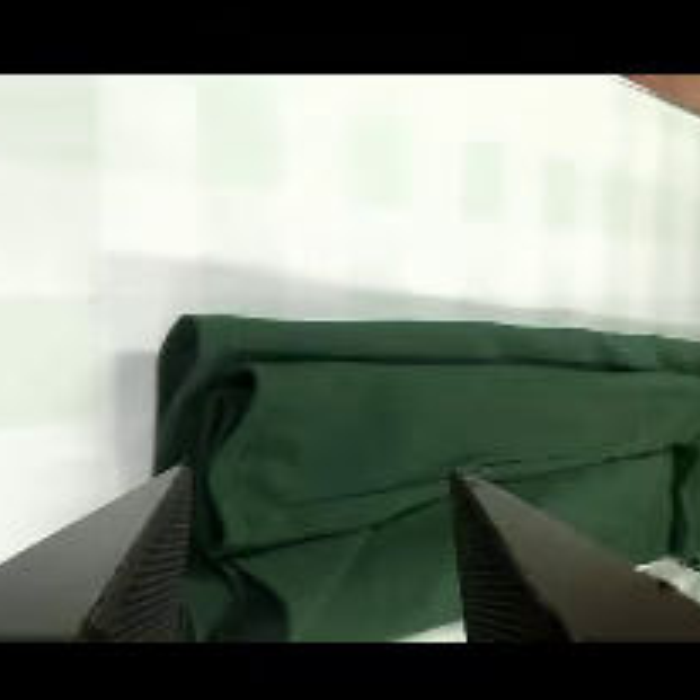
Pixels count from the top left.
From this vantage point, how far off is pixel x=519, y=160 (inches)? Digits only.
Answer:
16.8
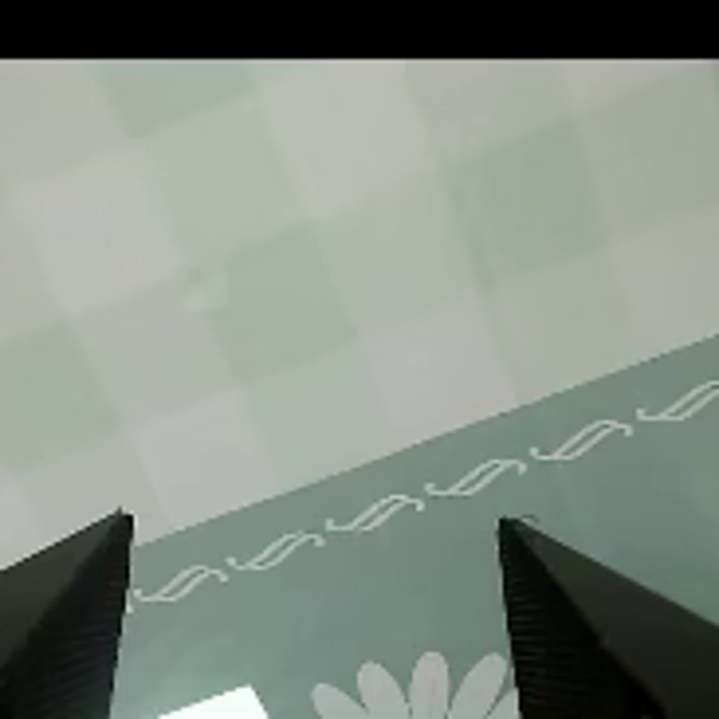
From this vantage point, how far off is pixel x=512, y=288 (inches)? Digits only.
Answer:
11.1
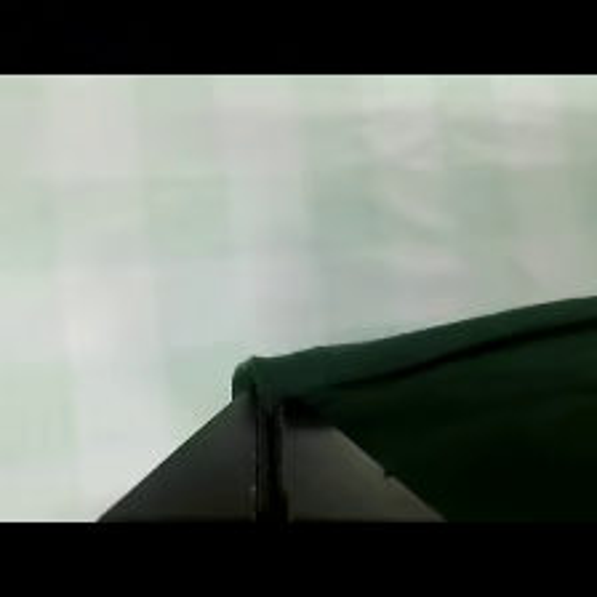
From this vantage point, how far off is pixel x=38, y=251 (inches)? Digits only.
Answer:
11.0
